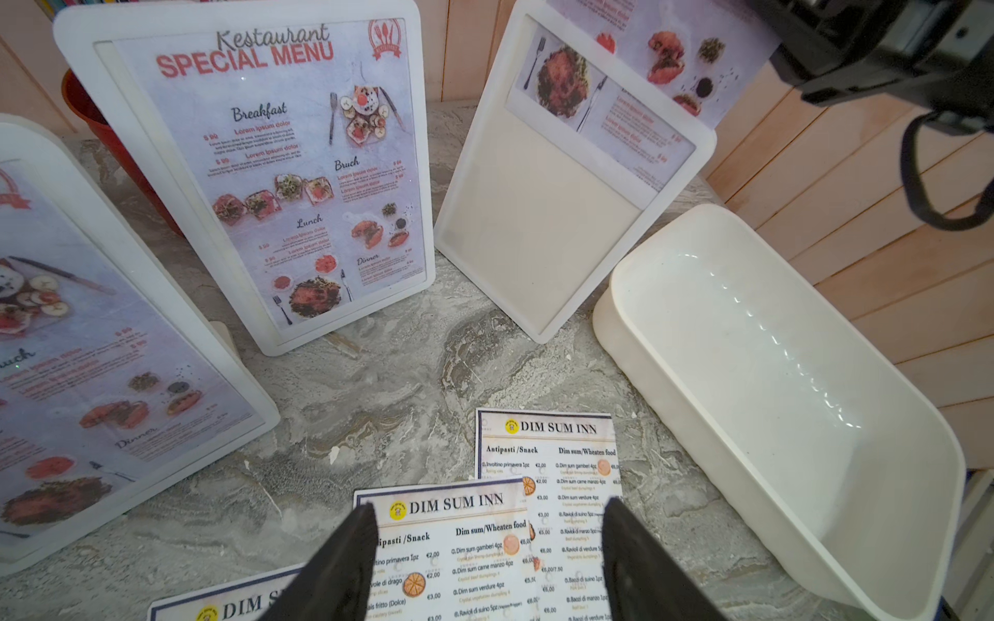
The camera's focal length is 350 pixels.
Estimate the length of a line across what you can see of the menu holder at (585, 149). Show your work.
Real span ≈ 21.6 cm
Opposite edges: (460, 269), (625, 65)
Span in pixels = √((625 - 460)² + (269 - 65)²) = 262 px
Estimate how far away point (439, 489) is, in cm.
28.6
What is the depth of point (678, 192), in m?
0.235
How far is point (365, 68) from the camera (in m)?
0.209
